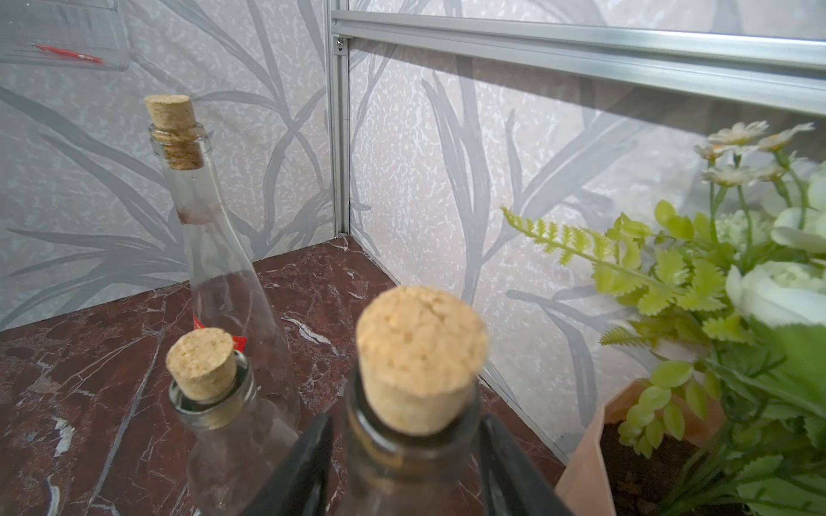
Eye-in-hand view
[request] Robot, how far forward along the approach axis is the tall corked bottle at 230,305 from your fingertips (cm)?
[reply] 12.3 cm.
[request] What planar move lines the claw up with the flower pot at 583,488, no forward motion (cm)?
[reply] 11.8 cm right, 12.4 cm down.
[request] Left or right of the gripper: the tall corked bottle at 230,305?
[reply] Left.
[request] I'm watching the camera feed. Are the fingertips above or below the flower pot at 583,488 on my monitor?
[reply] Above.
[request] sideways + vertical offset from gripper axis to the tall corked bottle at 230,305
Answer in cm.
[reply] 13.6 cm left, 4.2 cm down.
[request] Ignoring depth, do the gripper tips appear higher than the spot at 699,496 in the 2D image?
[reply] Yes.
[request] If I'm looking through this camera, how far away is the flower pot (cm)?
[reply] 19.2 cm.
